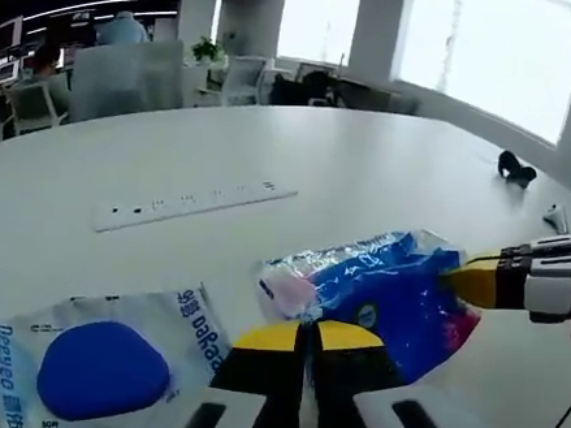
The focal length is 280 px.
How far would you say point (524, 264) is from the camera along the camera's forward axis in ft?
0.360

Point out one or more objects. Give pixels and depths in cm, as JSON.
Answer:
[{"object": "white socket strip", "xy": [193, 203], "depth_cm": 35.3}, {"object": "white table", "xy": [117, 164], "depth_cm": 42.4}]

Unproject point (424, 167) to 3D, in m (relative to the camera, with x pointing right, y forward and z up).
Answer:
(0.343, 0.614, 0.114)

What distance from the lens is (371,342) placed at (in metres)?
0.089

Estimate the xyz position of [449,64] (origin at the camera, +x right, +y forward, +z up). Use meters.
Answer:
(1.448, 1.874, 1.329)

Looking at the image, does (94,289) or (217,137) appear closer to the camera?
(94,289)

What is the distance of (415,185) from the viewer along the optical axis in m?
0.506

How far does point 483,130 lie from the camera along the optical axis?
1.750 meters

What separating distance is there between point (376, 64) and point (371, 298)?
297.8 centimetres

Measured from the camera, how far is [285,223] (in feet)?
1.132

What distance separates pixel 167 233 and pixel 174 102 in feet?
2.535

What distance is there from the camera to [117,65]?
0.735 m

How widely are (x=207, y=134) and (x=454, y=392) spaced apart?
0.634 metres

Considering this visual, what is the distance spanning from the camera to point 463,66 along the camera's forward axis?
1764 millimetres

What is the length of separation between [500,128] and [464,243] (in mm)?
2028

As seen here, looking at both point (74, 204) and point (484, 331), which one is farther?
point (74, 204)

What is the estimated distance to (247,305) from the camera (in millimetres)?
232
